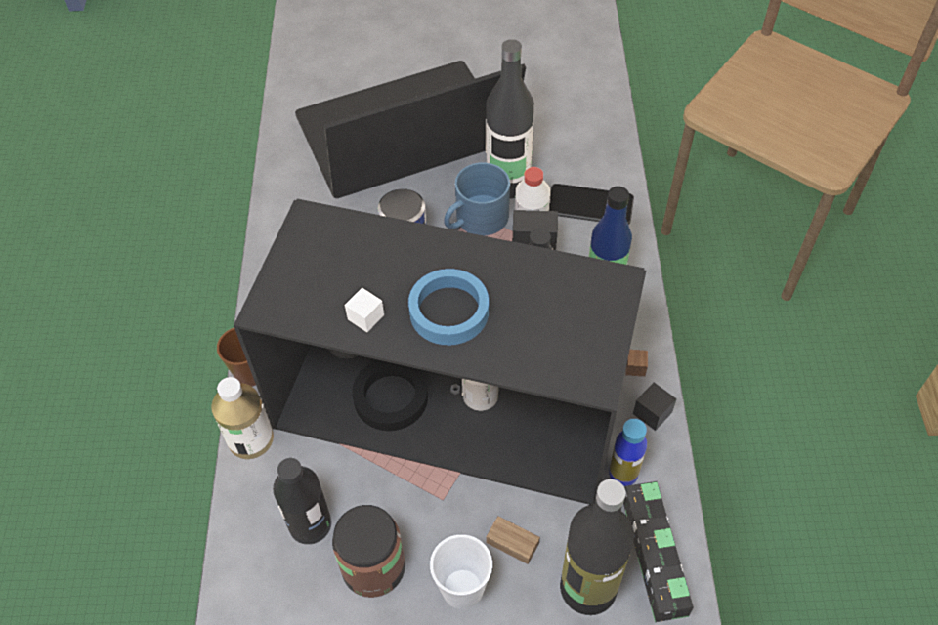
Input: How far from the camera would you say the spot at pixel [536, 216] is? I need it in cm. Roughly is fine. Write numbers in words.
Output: one hundred fifty-eight centimetres
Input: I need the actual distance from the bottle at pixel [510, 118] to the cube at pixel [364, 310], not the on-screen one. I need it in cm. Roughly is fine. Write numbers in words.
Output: fifty centimetres
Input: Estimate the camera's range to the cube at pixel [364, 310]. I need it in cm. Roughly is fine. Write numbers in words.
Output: one hundred twenty-two centimetres
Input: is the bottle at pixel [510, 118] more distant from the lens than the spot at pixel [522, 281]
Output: yes
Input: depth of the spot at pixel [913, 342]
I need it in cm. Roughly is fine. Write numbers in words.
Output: two hundred sixty-four centimetres
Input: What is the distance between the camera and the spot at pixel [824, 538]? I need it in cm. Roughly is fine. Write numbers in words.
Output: two hundred thirty-three centimetres
